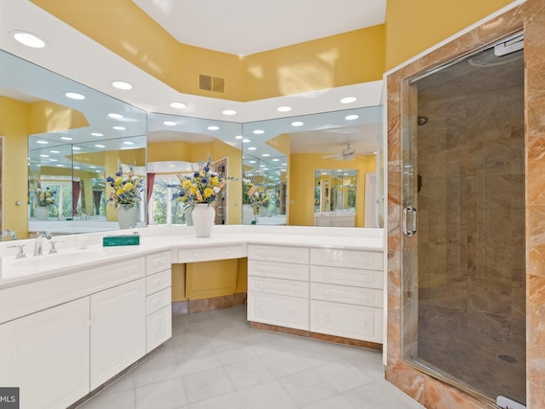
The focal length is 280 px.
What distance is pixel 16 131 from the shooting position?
1747 mm

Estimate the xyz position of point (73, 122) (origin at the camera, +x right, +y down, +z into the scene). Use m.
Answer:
(-1.57, -0.65, 2.14)

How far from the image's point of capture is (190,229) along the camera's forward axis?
9.93 feet

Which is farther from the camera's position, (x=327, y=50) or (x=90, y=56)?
(x=327, y=50)

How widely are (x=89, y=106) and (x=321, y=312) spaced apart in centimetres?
260

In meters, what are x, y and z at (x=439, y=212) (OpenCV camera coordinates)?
(1.52, 0.07, 2.65)

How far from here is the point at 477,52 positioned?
5.01 feet

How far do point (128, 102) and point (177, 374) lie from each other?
2367 millimetres

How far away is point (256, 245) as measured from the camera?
102 inches

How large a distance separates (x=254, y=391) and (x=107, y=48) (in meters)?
2.36

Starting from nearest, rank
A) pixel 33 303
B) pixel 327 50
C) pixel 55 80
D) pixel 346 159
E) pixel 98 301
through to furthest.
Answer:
pixel 33 303 < pixel 98 301 < pixel 55 80 < pixel 327 50 < pixel 346 159

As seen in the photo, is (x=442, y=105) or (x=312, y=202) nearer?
(x=442, y=105)

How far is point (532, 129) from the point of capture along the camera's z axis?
1.28 m

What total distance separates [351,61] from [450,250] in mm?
2036

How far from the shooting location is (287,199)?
3056 millimetres

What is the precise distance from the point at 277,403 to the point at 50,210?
6.63 feet

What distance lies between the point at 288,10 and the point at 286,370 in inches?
104

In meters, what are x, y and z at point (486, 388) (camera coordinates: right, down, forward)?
(1.18, 1.02, 1.61)

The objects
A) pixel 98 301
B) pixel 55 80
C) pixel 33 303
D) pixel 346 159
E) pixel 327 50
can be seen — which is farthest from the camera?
pixel 346 159

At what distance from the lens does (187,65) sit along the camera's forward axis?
2440mm

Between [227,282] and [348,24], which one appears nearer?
[348,24]

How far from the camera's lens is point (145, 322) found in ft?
6.43

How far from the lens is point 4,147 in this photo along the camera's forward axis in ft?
5.50
